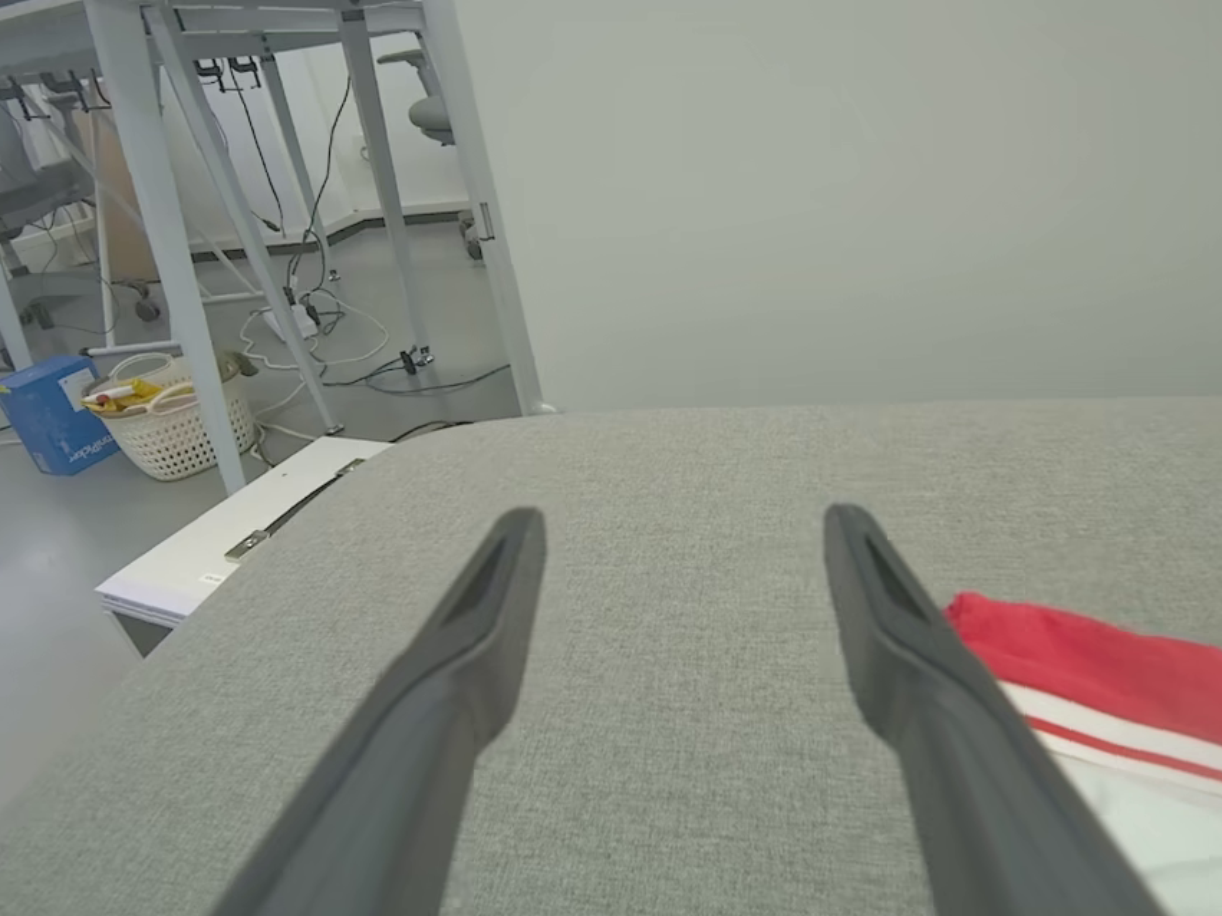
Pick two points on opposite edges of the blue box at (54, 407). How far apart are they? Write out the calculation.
True size: about 22.4 cm
Opposite edges: (36, 363), (81, 469)
Apparent size = sqrt((81 - 36)^2 + (469 - 363)^2) = 115 px
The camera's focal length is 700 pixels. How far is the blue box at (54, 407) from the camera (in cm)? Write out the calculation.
Depth = focal length * true size / apparent size = 700 * 22.4 / 115 = 136.3 cm
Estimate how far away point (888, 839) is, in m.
0.20
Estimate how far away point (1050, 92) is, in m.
0.51
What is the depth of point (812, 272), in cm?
62.8
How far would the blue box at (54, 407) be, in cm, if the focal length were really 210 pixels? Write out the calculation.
Depth = focal length * true size / apparent size = 210 * 22.4 / 115 = 40.9 cm
